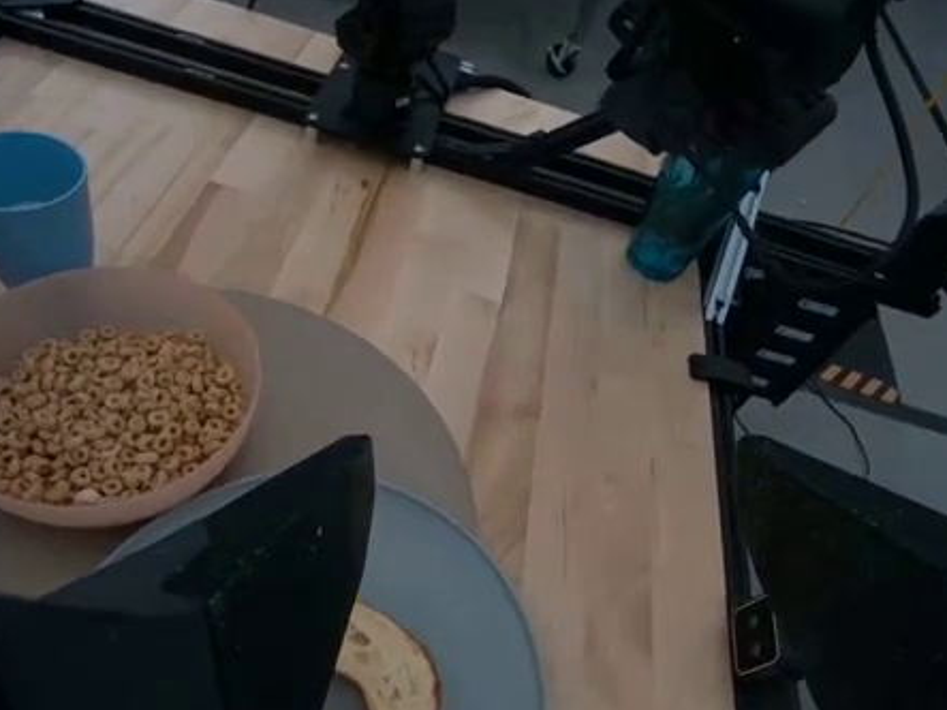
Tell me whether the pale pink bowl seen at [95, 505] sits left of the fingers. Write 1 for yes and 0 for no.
1
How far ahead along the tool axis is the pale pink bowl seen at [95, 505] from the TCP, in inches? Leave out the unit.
8.7
